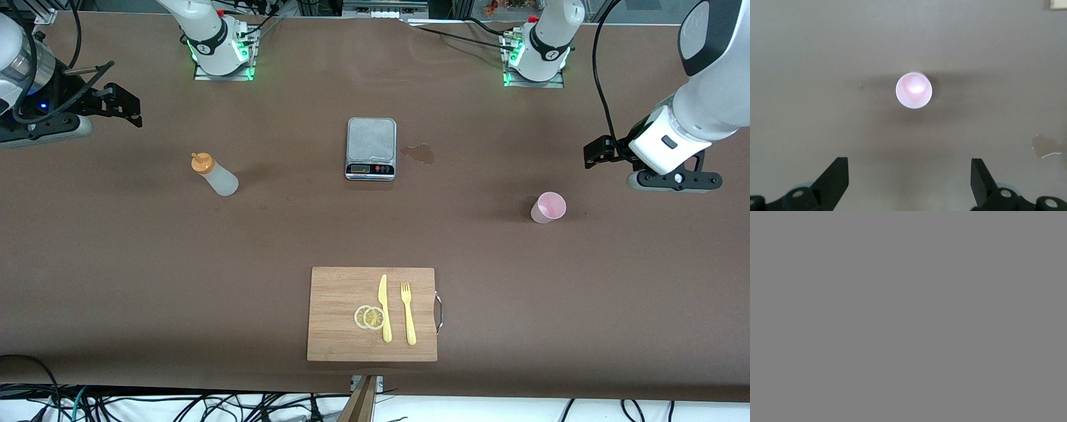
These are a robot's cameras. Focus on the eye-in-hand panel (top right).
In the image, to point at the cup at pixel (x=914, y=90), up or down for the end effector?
Nudge it up.
